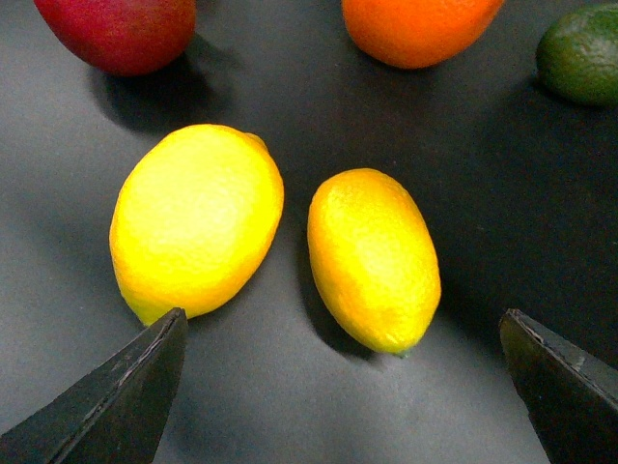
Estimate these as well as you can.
> With view-space z negative in front of the camera, would the orange located at (408, 34) or the lemon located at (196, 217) have a z of smaller magnitude? Answer the lemon or the orange located at (408, 34).
The lemon
> If this shot were displayed mirrored, like a selfie preview, is the lemon on the left or right of the orange located at (408, 34)?
Right
> With fake shallow focus locked on the nearest part of the scene, which of the lemon or the orange located at (408, 34) would look softer?
The orange
> If a waterline drawn on the image rose steadily from its bottom edge, which of the lemon or the orange located at (408, 34) would it reach last?
The orange
> In a y-up frame laid over the photo, is the y component of the offset vector from the orange located at (408, 34) toward the lemon negative or positive?
Negative
> If the image were flipped vertically, which would be further left, the lemon or the orange located at (408, 34)?
The lemon
